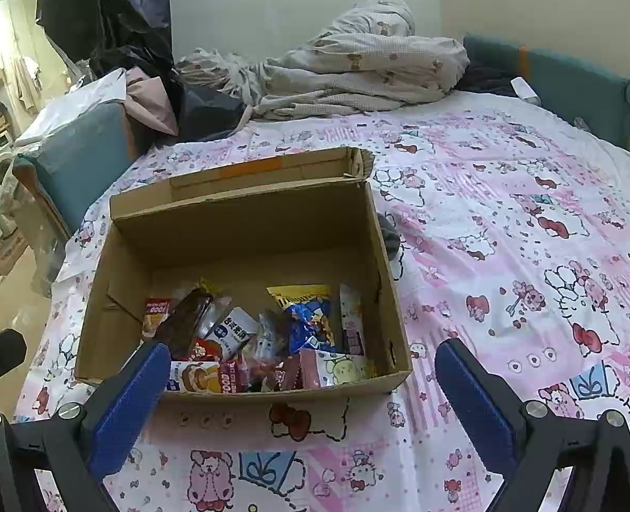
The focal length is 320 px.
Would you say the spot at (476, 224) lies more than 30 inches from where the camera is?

No.

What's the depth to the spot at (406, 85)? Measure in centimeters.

About 92.2 centimeters.

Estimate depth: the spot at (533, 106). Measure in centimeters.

About 83.6 centimeters.

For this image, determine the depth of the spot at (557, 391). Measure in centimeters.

About 22.4 centimeters.

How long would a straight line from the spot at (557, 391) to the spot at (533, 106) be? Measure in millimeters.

About 1025 millimeters.

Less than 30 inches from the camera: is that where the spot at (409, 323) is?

Yes.

